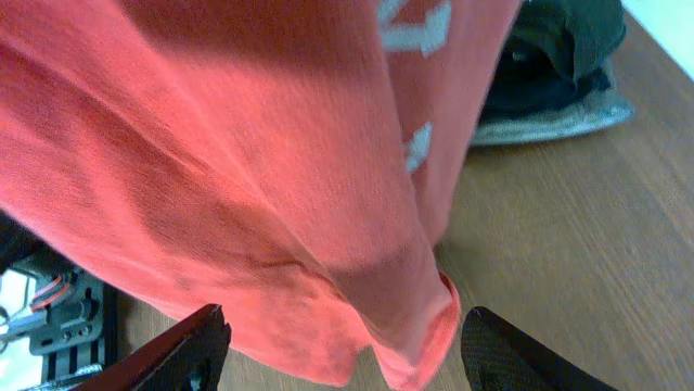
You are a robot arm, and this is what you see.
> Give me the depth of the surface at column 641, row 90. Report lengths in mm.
roughly 451 millimetres
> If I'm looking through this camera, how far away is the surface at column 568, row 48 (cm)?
roughly 35.7 centimetres
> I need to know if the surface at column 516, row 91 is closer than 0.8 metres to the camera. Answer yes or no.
yes
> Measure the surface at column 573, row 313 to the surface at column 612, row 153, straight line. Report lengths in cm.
roughly 20.3 centimetres
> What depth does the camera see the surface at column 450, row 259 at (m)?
roughly 0.373 metres
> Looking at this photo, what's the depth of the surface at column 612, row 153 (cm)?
roughly 41.5 centimetres
